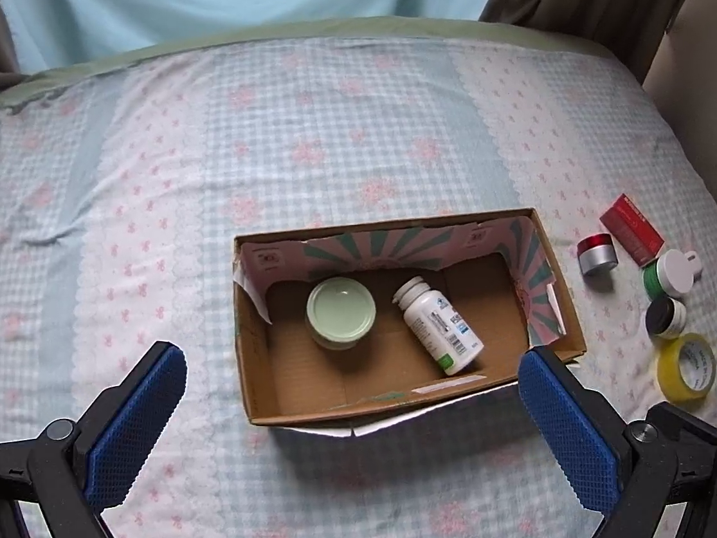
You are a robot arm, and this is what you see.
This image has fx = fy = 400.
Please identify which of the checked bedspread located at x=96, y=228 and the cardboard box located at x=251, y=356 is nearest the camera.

The cardboard box.

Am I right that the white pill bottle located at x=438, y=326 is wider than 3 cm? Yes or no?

Yes.

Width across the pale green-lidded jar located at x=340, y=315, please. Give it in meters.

0.070 m.

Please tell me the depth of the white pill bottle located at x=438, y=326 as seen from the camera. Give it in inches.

15.2 in.

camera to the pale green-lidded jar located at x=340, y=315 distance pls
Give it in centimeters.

39.1 cm.

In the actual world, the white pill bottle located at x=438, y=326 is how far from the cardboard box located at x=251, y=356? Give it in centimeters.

18.5 cm.

